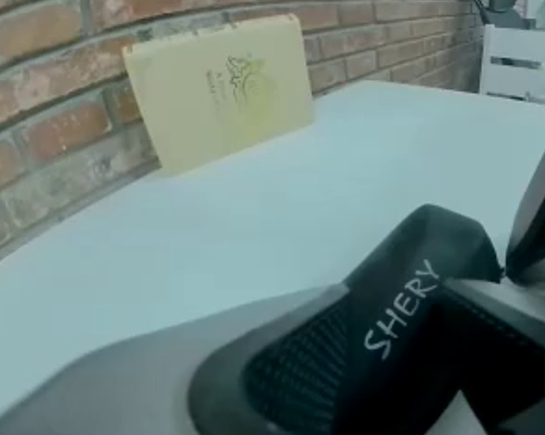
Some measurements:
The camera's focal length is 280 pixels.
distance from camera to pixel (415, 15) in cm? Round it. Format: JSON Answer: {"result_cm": 59}
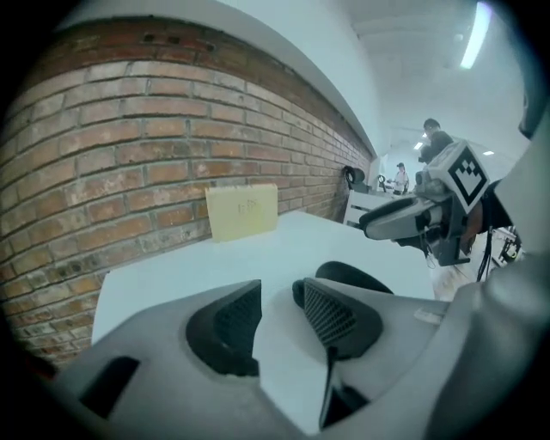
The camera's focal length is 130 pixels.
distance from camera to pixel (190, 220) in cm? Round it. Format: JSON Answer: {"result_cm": 35}
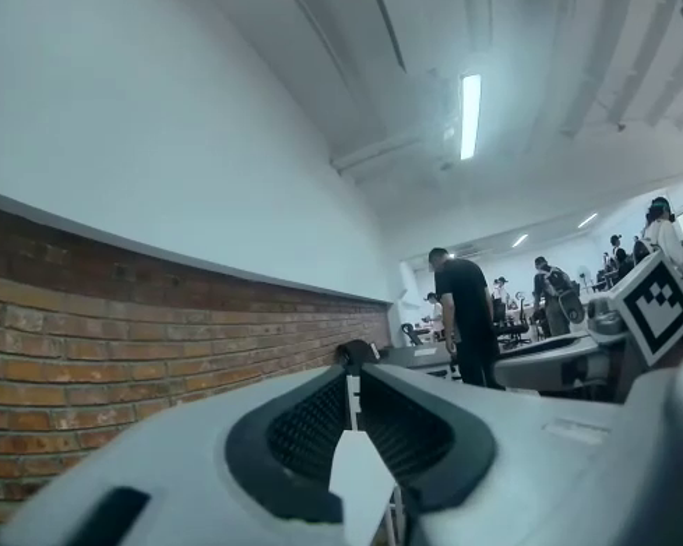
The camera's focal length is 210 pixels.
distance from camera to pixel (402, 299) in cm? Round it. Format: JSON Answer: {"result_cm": 356}
